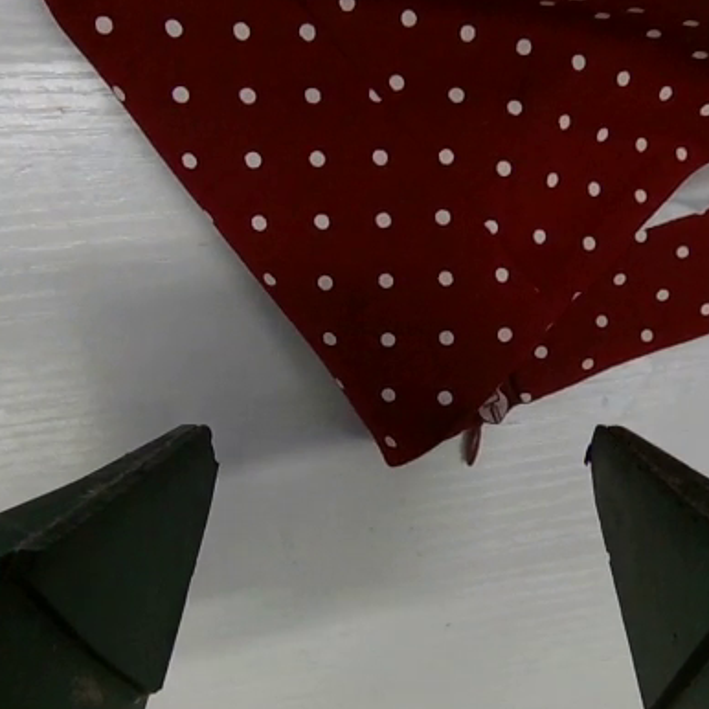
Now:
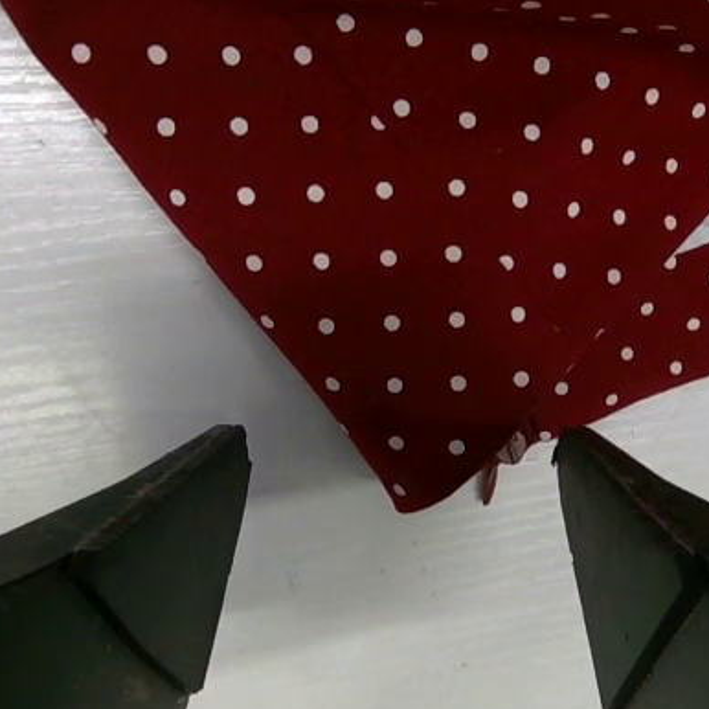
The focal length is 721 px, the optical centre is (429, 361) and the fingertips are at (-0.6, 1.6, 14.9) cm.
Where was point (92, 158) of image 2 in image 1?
[110, 125]
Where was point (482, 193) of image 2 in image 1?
[469, 162]
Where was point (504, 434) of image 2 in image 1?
[487, 388]
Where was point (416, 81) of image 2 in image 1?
[410, 58]
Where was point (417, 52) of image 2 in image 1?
[412, 31]
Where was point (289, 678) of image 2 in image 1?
[280, 647]
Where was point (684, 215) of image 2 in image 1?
[653, 190]
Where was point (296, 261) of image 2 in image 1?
[298, 222]
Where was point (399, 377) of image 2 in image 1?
[392, 332]
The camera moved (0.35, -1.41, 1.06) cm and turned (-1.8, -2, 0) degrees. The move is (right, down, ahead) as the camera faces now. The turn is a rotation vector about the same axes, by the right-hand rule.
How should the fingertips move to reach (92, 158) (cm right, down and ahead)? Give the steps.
Match in image 1: (110, 125)
Lens distortion: small
Corrected for the turn = (110, 125) rotated by (1.8, 2, 0) degrees = (136, 103)
Parallax in y = 103 - 158 = -55 px
Pixels from centre = 103 - 361 = -258 px
Depth = (focal length * move down - pixels from centre * move ahead) / parallax = (721 * (-1.41) - (-258) * 1.06) / (-55) = (-1016.61 - (-273.48)) / (-55) = -743.13 / (-55) = 13.5 cm
Right of the camera = (x - centre x) * depth / focal length = (92 - 429) * 13.5 / 721 = -6.3 cm
Down from the camera = (y - centre y) * depth / focal length = (158 - 361) * 13.5 / 721 = -3.8 cm
From the fingertips = (right, down, depth) - fingertips = (-6.3, -3.8, 13.5) - (-0.6, 1.6, 14.9) = (-5.7, -5.4, -1.4) cm
Between the fingers? no
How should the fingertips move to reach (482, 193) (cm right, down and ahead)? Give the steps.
Match in image 1: (469, 162)
Lens distortion: small
Corrected for the turn = (469, 162) rotated by (1.8, 2, 0) degrees = (495, 137)
Parallax in y = 137 - 193 = -56 px
Pixels from centre = 137 - 361 = -224 px
Depth = (focal length * move down - pixels from centre * move ahead) / parallax = (721 * (-1.41) - (-224) * 1.06) / (-56) = (-1016.61 - (-237.44)) / (-56) = -779.17 / (-56) = 13.9 cm
Right of the camera = (x - centre x) * depth / focal length = (482 - 429) * 13.9 / 721 = 1.0 cm
Down from the camera = (y - centre y) * depth / focal length = (193 - 361) * 13.9 / 721 = -3.2 cm
From the fingertips = (right, down, depth) - fingertips = (1.0, -3.2, 13.9) - (-0.6, 1.6, 14.9) = (1.6, -4.8, -1.0) cm
Between the fingers? no
